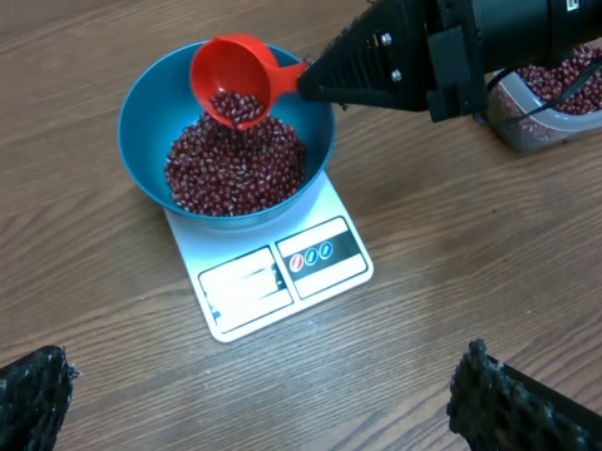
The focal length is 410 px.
Let me check the distance from point [558, 338] to the scale seen at [280, 282].
Options: 0.25 m | 0.18 m

0.25 m

Which has the larger distance to the camera, the scoop seen at [231, 82] or the scale seen at [280, 282]?
Options: the scoop | the scale

the scale

If I'm looking through this camera, how far away is point [99, 313]?
Options: 0.05 m | 0.18 m | 0.34 m | 0.09 m

0.34 m

What distance separates point [307, 218] from the camera?
Options: 0.37 m | 0.18 m

0.37 m

